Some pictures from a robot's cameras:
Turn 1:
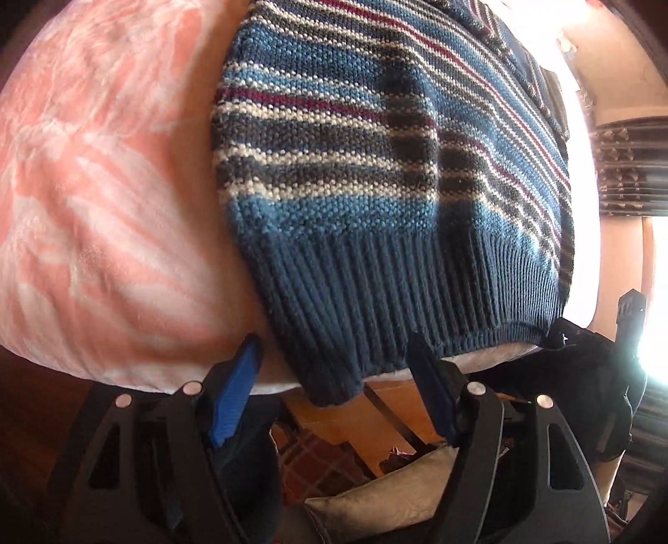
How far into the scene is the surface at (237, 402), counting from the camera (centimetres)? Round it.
8cm.

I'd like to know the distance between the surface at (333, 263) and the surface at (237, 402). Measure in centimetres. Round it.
8cm.

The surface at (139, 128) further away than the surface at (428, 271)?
No.

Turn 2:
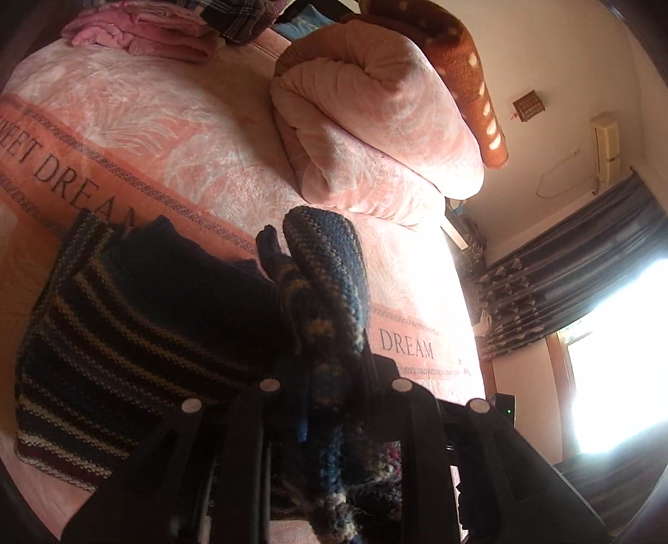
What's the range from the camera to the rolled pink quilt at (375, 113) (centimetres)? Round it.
35cm.

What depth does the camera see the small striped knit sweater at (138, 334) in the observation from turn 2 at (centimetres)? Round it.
17cm.

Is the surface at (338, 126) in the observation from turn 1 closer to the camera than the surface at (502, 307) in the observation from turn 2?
Yes.

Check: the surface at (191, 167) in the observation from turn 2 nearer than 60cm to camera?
Yes.

